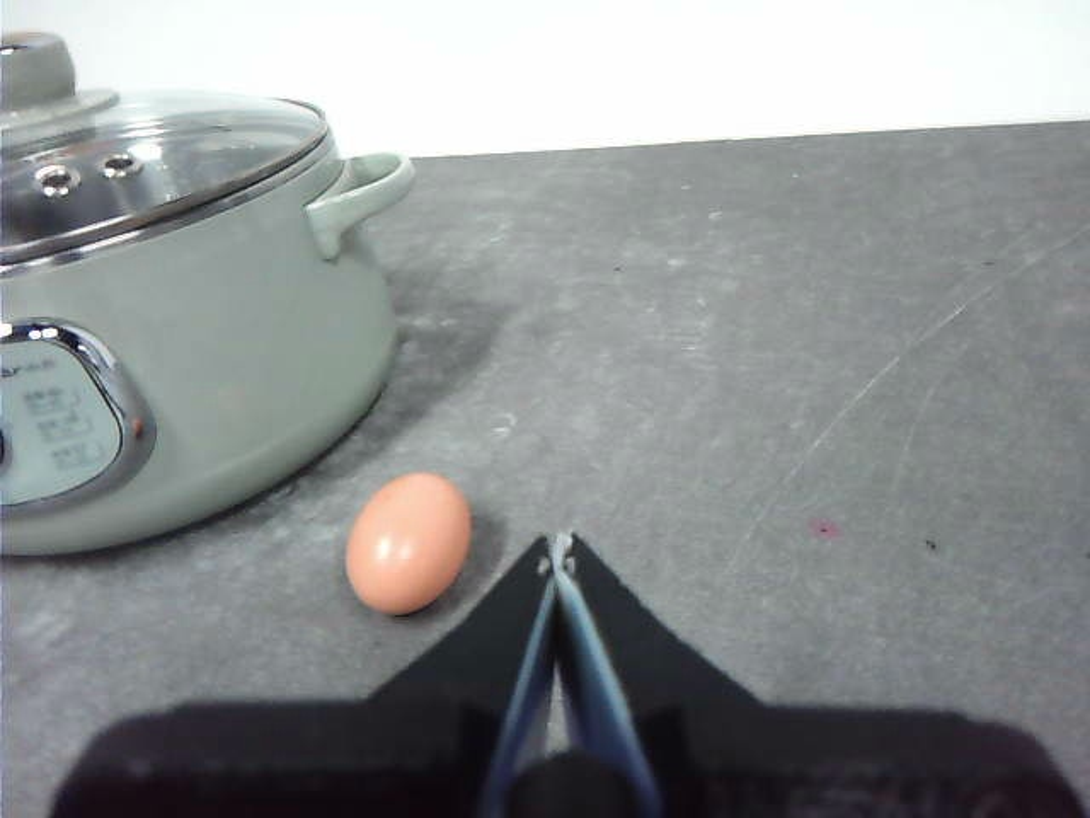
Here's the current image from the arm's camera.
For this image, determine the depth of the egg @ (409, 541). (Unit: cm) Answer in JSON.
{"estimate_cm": 27.6}
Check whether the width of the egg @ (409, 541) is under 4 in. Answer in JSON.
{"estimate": true}
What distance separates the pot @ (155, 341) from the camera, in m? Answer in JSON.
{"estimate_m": 0.284}
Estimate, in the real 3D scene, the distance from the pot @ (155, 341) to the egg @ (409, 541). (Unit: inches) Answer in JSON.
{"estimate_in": 4.7}
